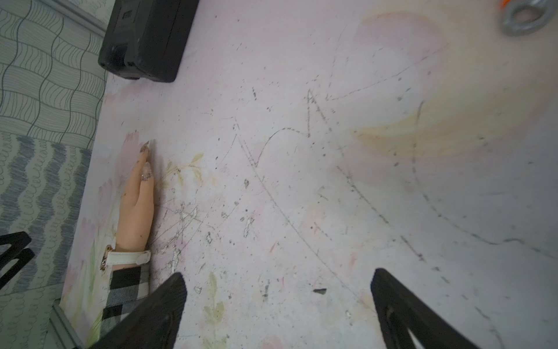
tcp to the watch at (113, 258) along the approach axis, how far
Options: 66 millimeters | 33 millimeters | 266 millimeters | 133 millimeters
133 millimeters
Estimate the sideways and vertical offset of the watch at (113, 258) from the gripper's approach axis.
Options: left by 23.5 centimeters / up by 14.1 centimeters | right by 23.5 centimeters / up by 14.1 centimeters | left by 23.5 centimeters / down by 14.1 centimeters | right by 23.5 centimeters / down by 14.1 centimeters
left by 23.5 centimeters / down by 14.1 centimeters
